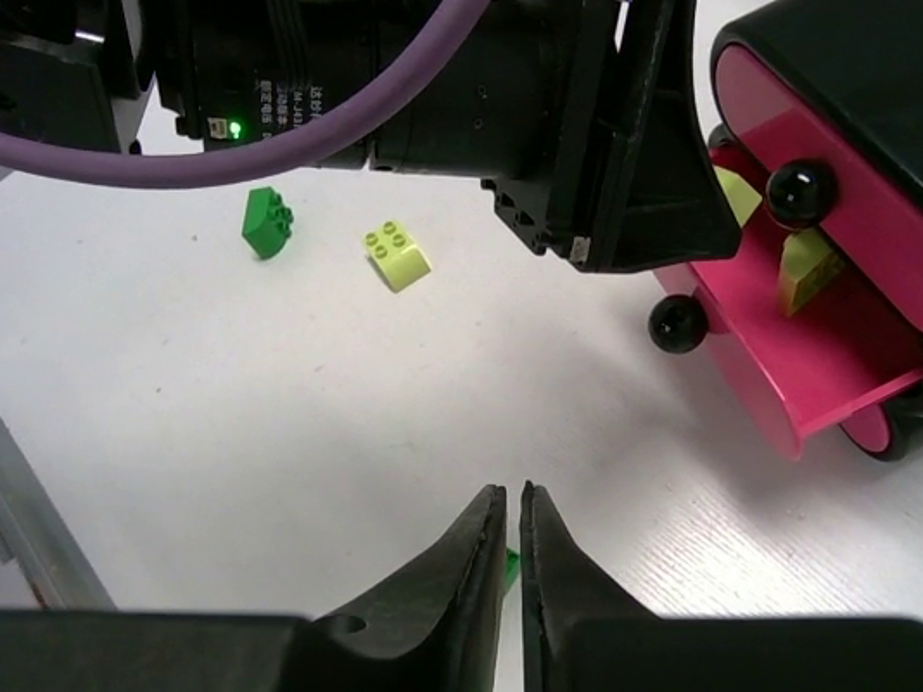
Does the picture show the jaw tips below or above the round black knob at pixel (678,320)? below
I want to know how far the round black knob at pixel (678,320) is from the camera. 338 mm
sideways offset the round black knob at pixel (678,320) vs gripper right 72 mm
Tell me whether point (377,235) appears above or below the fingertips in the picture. above
